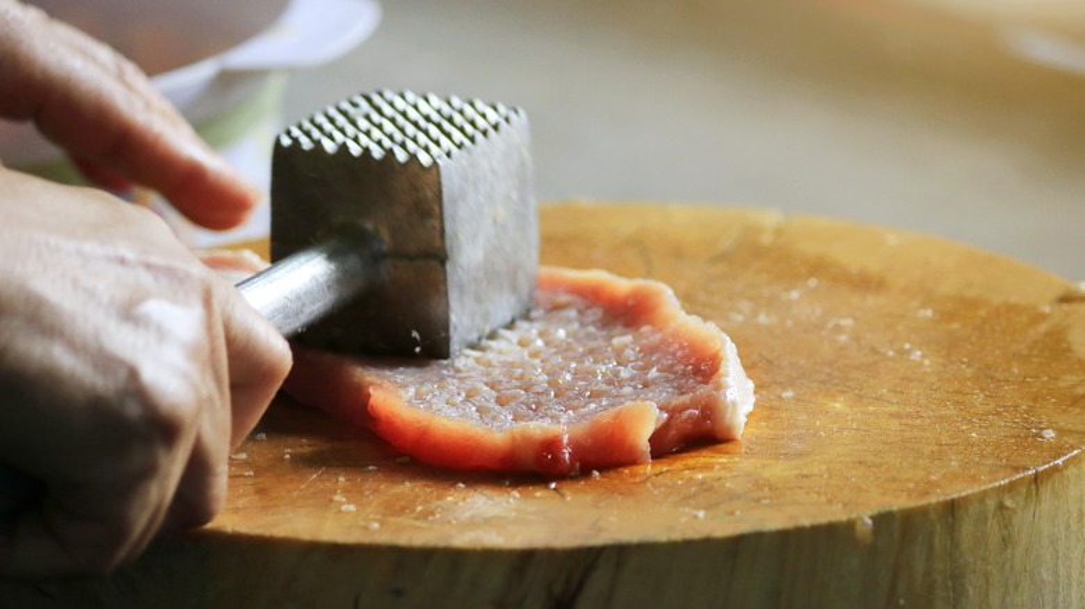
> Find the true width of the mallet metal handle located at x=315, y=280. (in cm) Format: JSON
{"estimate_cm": 1.5}
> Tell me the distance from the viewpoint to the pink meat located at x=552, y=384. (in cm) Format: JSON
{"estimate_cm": 45.1}
